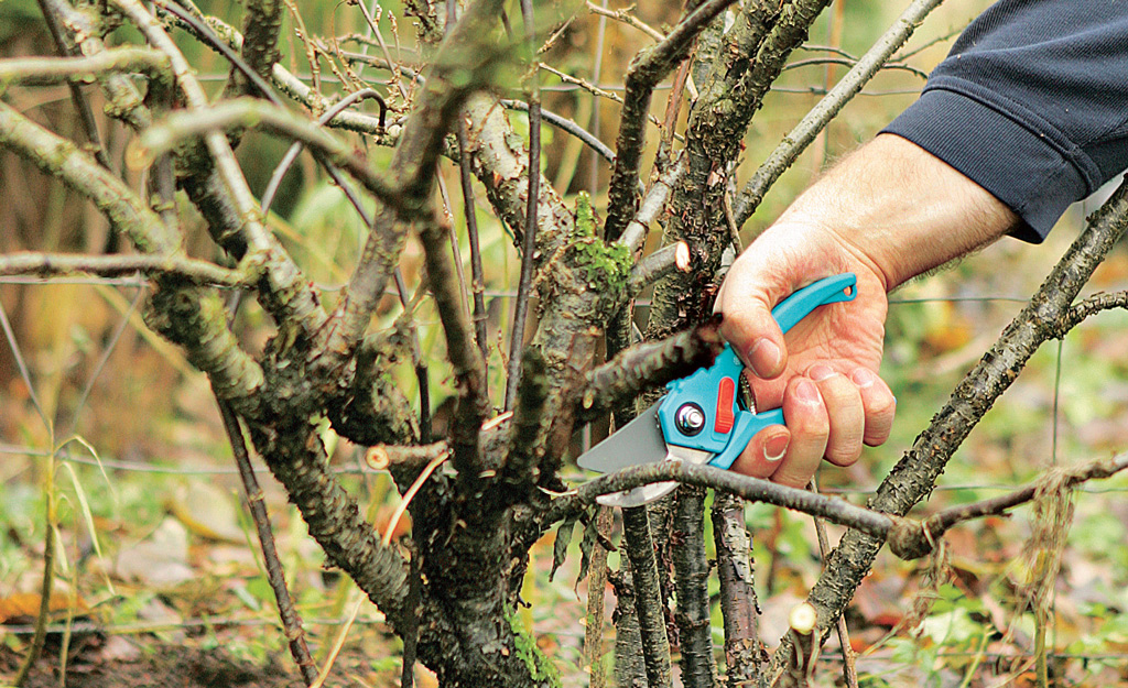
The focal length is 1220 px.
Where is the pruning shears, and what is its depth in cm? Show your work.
Pixel: (703, 408)
Edges: (599, 501), (856, 277)
Apparent size = √((856 - 599)² + (501 - 277)²) = 341 px
Physical size ≈ 17.5 cm
Distance from the camera = focal length × physical size / apparent size = 1220 × 17.5 / 341 = 62.6 cm
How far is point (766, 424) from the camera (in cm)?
64.6
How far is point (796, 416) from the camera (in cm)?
65.6
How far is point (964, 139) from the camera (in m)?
0.673
